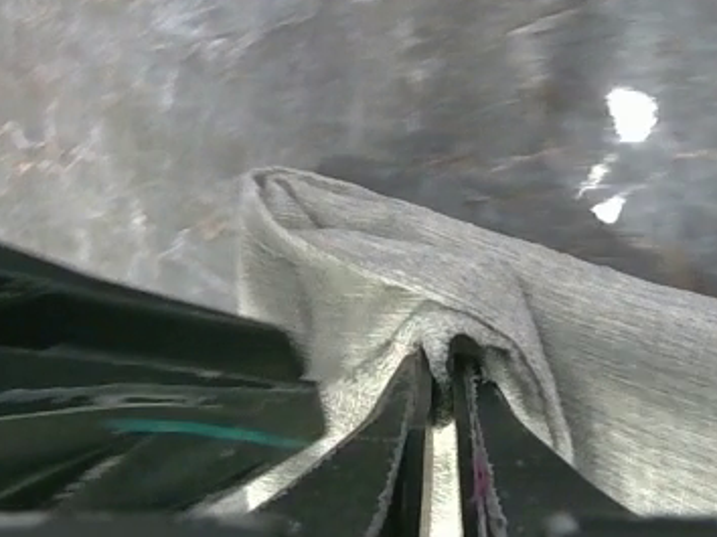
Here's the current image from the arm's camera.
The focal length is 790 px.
Query: Depth estimate for the surface at [357, 307], please.
Result: 0.186 metres
Query: What's the camera depth reading for the surface at [282, 402]?
Result: 0.151 metres
Query: Please tell me the depth of the surface at [653, 120] as seen from the camera.
Result: 0.140 metres
